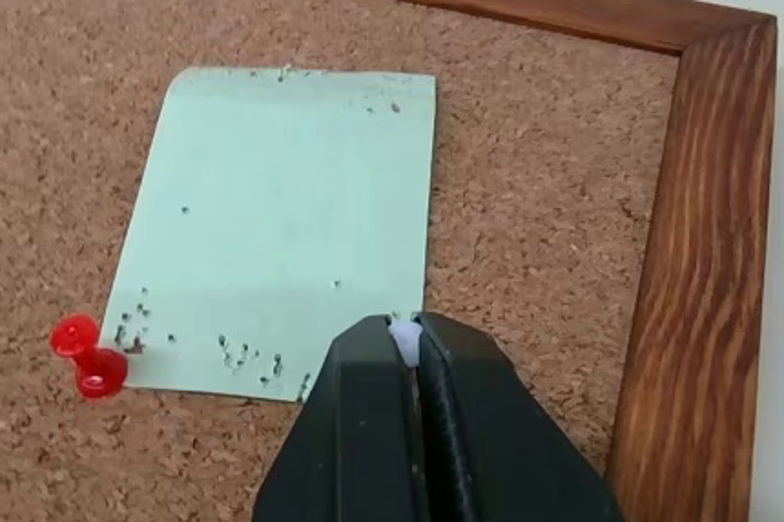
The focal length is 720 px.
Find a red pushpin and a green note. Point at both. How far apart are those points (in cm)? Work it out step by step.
Red pushpin: pixel (103, 369), depth ≈ 10.5 cm
Green note: pixel (279, 223), depth ≈ 11.8 cm
Gap in the image plane ≈ 3.4 cm
Depth gap = 11.8 - 10.5 = 1.3 cm
Distance = √(gap in the image plane² + depth gap²) = √(3.4² + 1.3²) = 3.6 cm
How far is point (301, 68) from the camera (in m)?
0.15
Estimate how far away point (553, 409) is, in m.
0.10
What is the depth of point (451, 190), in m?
0.13
